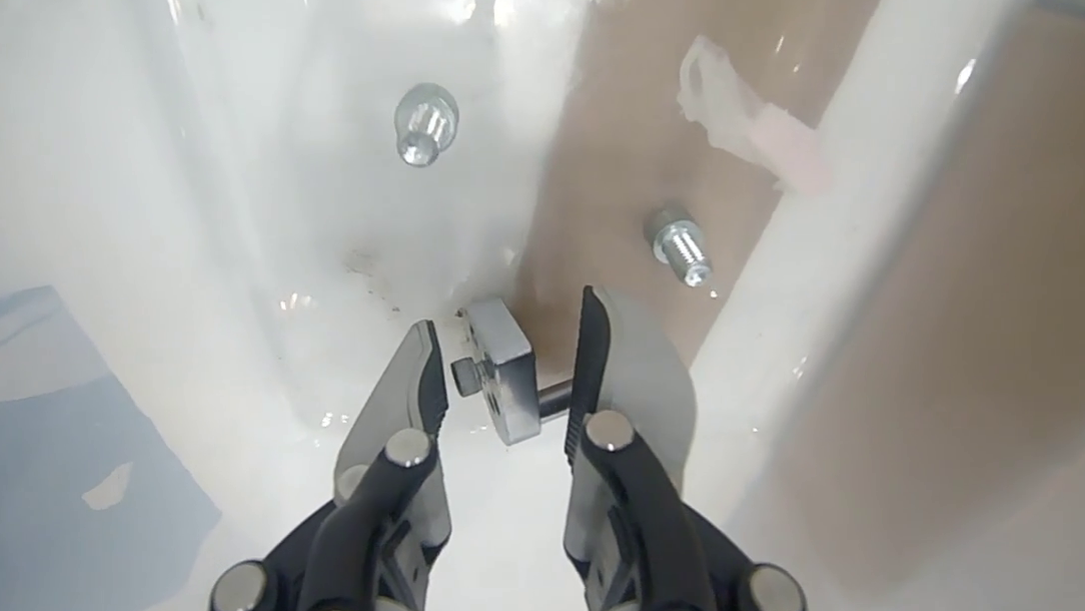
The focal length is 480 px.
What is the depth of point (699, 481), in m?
0.20
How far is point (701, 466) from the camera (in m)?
0.19
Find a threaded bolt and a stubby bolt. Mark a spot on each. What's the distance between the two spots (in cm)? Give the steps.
Threaded bolt: at (677, 240), depth ≈ 12.0 cm
Stubby bolt: at (425, 123), depth ≈ 9.9 cm
Offset in the image plane ≈ 6.3 cm
Depth offset = 12.0 − 9.9 = 2.1 cm
Straight-line distance = √(offset in the image plane² + depth offset²) = √(6.3² + 2.1²) = 6.6 cm
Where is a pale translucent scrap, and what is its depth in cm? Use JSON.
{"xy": [747, 119], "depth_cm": 10.5}
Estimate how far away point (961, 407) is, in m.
0.12
